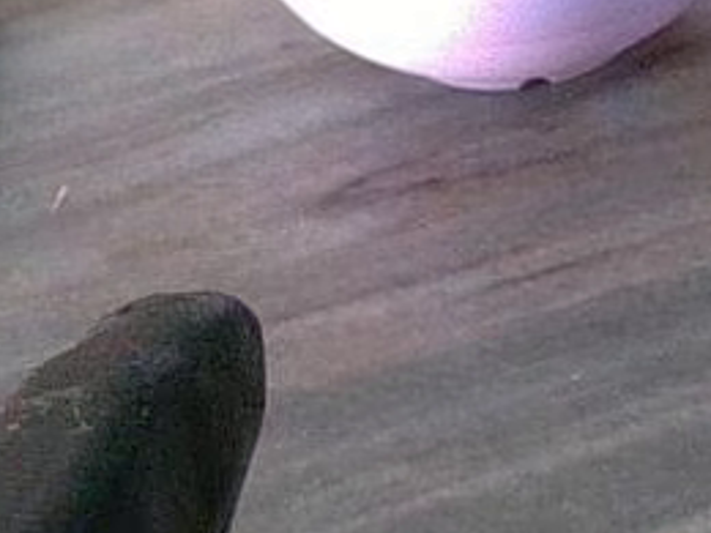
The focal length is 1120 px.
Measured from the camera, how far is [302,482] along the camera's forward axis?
0.195 m

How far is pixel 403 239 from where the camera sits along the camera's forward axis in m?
0.240

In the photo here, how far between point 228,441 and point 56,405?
0.021 metres

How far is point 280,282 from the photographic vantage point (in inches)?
9.37

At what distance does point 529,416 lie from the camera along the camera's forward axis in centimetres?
19.5

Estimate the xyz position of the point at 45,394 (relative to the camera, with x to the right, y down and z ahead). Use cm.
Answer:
(-2.1, 0.9, 7.8)

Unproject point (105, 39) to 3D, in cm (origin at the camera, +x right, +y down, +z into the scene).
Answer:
(-7.3, -6.7, 34.4)

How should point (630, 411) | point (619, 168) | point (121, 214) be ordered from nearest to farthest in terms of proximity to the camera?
point (630, 411)
point (619, 168)
point (121, 214)

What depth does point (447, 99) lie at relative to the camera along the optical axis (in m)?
0.278

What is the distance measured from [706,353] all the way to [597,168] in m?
0.062

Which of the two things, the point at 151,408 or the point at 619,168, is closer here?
the point at 151,408

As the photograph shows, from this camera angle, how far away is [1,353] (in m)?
0.241

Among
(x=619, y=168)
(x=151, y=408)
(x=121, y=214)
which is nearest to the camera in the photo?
(x=151, y=408)

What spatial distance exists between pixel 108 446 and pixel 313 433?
0.429 feet

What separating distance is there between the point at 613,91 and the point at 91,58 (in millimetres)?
156

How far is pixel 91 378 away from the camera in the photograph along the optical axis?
0.081 metres

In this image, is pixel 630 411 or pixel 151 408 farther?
pixel 630 411

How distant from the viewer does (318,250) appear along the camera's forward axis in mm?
243

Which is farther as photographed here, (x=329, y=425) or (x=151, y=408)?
(x=329, y=425)

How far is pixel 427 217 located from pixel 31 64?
0.154 m

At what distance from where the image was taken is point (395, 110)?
27.9 centimetres

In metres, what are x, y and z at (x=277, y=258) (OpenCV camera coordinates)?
(-0.016, -0.001, 0.245)

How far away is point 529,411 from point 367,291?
0.049 meters
